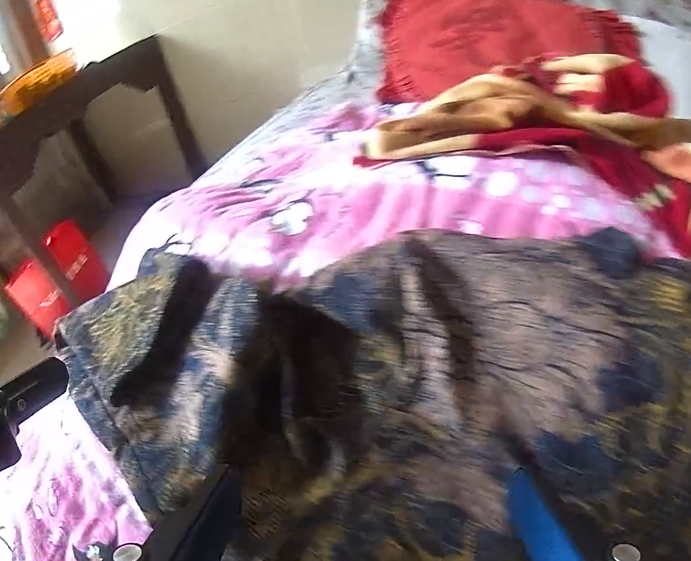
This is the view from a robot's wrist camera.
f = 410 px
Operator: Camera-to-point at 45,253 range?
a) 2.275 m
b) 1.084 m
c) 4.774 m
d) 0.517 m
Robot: b
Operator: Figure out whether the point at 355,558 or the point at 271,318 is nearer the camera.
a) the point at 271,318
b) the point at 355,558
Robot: b
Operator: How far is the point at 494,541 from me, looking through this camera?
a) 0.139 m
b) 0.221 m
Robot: a
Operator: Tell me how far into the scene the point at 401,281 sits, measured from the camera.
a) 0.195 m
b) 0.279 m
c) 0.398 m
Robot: a
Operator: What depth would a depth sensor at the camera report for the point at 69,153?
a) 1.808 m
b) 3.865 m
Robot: a
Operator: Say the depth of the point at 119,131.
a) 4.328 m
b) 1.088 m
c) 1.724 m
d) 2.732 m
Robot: c
